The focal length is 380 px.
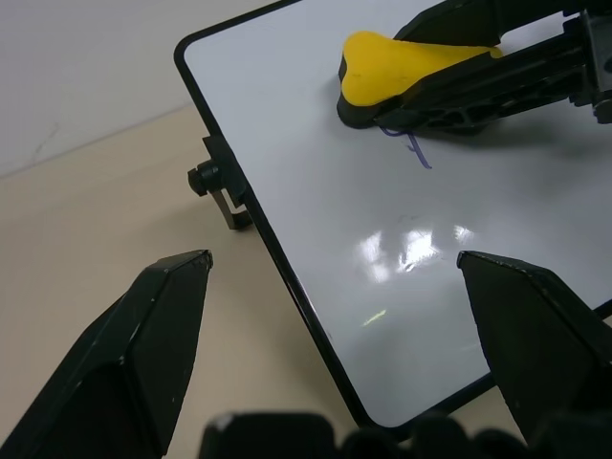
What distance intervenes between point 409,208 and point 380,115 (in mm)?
41

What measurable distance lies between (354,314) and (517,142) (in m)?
0.104

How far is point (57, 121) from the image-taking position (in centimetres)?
42.0

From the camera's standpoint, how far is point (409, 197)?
0.497 feet

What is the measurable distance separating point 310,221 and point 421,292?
0.050m

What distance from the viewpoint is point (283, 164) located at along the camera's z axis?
156 mm

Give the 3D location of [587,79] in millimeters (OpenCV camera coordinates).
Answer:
(97, -52, 125)

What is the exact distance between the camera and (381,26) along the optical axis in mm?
179

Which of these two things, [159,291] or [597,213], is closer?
[159,291]

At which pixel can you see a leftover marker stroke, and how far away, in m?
(417, 150), 0.159 m

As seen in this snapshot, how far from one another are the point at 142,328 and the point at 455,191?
0.427 ft

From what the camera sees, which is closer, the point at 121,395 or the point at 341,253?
the point at 121,395

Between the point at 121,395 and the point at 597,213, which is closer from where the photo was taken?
the point at 121,395

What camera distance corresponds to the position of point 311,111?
6.47 inches

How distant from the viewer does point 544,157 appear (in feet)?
0.515

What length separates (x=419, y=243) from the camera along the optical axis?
14.5 centimetres

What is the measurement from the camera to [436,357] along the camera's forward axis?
13.2 centimetres

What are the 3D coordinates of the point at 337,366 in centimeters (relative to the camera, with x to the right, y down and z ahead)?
(1.2, 4.8, 13.2)
